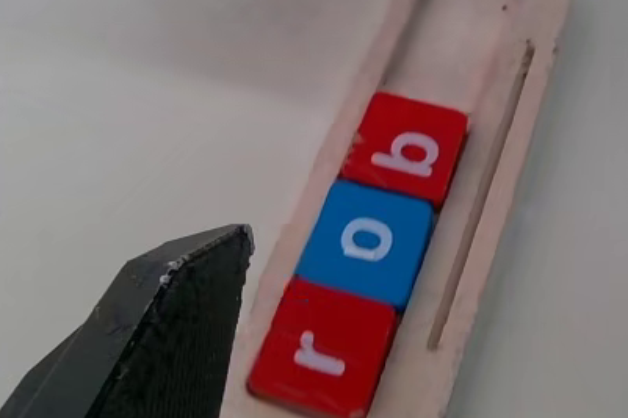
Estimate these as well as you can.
To grasp the blue block seen at x=365, y=249, the gripper must open about 3.1cm.
